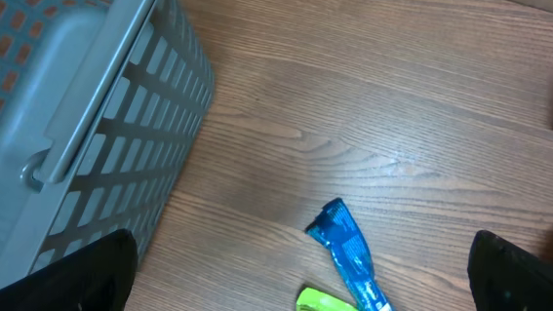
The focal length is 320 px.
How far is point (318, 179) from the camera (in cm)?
41.5
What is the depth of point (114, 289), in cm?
8.5
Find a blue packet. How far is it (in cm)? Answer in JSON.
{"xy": [334, 231], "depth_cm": 38.1}
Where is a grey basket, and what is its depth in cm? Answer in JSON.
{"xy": [99, 78], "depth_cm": 14.3}
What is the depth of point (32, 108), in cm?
40.7
